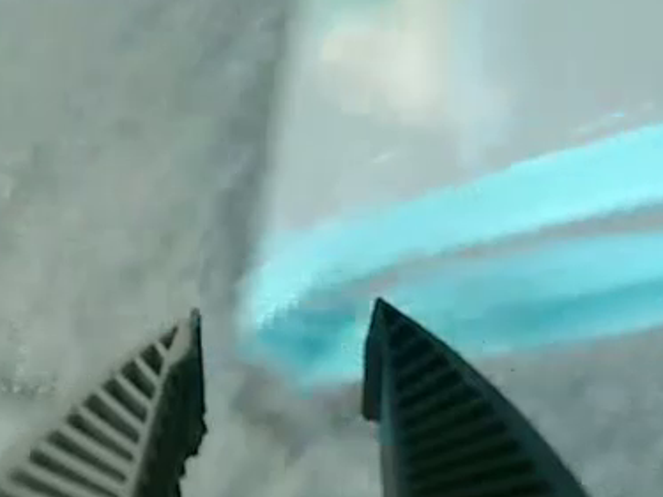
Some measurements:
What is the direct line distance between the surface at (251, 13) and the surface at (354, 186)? Roughly 2.5 inches
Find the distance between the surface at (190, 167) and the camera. Roughly 9.5 inches
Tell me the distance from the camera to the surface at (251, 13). Roughly 9.6 inches
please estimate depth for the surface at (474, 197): Roughly 9.0 inches
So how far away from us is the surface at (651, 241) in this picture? Roughly 8.9 inches
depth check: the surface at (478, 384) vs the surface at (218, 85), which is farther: The surface at (218, 85)
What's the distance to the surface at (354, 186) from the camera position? Roughly 9.3 inches
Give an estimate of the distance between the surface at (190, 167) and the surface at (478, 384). Roughly 6.0 inches
